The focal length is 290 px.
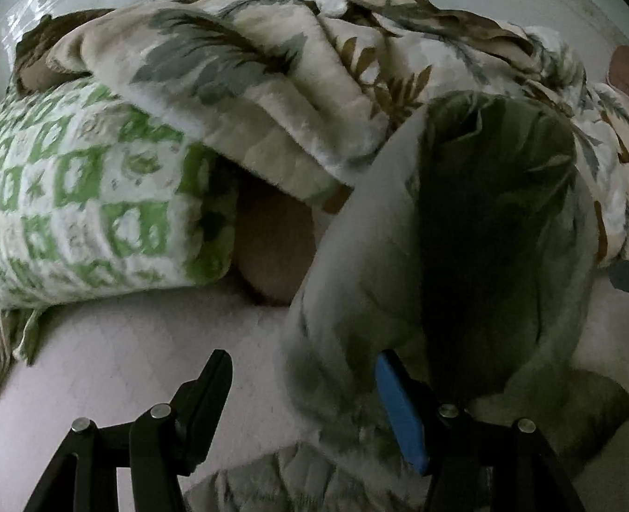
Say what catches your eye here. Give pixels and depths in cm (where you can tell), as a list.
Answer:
- quilted hooded jacket [466,250]
- bed [117,362]: 23.1 cm

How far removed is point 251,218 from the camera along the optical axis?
253mm

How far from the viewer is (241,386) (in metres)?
0.241

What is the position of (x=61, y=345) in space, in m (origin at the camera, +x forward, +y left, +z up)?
(0.230, 0.300, -0.097)

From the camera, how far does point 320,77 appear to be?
0.611ft

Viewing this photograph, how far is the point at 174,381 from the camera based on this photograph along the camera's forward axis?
231 millimetres

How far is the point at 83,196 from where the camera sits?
133mm

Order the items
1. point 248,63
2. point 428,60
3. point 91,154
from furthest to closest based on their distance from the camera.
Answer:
1. point 428,60
2. point 248,63
3. point 91,154

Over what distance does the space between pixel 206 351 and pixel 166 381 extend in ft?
0.168

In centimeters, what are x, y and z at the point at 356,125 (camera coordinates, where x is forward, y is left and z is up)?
(18.8, -3.0, 9.2)

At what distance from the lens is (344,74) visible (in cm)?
19.2

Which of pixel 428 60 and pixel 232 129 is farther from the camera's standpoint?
pixel 428 60

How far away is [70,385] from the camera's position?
0.202 m

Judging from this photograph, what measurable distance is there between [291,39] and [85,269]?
0.791 feet

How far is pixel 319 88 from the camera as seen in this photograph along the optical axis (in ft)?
0.608

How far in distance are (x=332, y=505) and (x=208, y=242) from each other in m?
0.207

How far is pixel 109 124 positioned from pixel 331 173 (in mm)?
152

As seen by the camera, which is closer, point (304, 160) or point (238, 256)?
point (304, 160)
